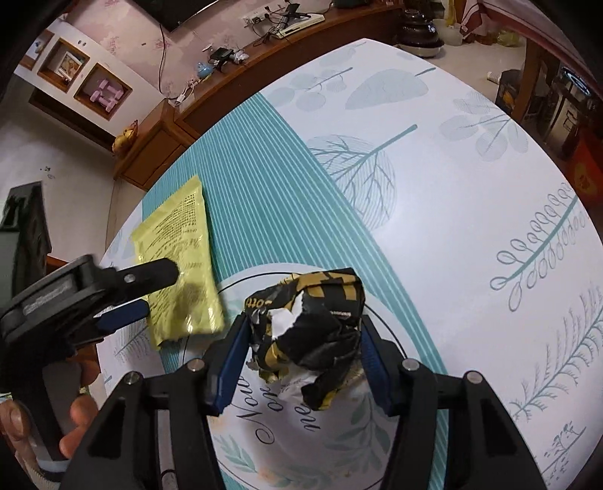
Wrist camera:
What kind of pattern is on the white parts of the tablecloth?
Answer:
Leaves and leafy sprigs
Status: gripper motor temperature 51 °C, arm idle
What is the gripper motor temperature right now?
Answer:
51 °C
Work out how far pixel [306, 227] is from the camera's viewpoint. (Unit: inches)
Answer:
6.2
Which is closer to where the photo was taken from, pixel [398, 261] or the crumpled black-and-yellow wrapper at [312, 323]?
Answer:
crumpled black-and-yellow wrapper at [312, 323]
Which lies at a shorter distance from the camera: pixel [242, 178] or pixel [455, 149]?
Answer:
pixel [455, 149]
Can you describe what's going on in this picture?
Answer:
A black gripper is closed around a crumpled wrapper above a covered table in a home, with a flat packet lying nearby.
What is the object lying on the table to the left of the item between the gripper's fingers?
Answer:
A yellow packet
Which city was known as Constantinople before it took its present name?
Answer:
Istanbul, in Turkey, was formerly known as Constantinople.
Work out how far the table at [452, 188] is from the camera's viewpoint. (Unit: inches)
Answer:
4.9
